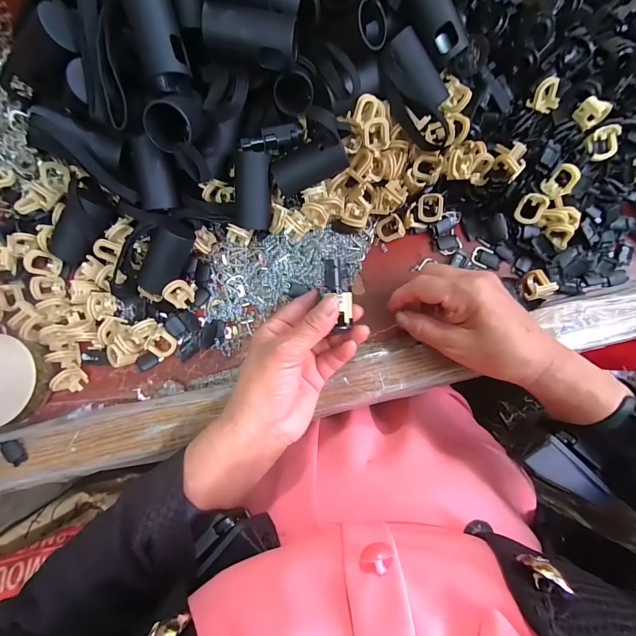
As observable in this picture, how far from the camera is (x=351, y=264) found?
0.305 meters

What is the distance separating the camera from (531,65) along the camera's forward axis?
293 mm

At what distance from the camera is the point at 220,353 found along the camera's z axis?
0.984ft

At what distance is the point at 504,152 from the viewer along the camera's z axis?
0.288 m

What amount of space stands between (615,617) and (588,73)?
16.08 inches

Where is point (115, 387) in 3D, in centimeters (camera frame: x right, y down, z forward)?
(-18.5, 6.4, 29.6)

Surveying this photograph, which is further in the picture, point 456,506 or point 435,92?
point 435,92

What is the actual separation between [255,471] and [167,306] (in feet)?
0.563

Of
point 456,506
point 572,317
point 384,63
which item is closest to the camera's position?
point 456,506

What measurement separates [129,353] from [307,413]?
0.172 m

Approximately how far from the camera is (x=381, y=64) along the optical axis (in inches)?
10.23

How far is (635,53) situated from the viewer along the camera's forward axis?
11.61 inches

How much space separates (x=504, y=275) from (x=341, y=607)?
0.291m

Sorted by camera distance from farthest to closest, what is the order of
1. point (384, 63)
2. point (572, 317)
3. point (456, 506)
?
point (572, 317) → point (384, 63) → point (456, 506)

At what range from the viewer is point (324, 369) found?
25.1 cm

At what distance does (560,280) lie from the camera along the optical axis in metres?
0.296

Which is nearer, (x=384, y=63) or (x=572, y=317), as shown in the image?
(x=384, y=63)

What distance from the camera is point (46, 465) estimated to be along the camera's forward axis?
0.270 m

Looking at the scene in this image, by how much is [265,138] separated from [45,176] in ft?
0.663

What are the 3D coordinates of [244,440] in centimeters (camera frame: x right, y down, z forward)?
(-4.6, 7.7, 20.4)

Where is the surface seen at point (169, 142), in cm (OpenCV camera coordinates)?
(-10.6, -12.5, 23.2)

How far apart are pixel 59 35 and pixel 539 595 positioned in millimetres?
418
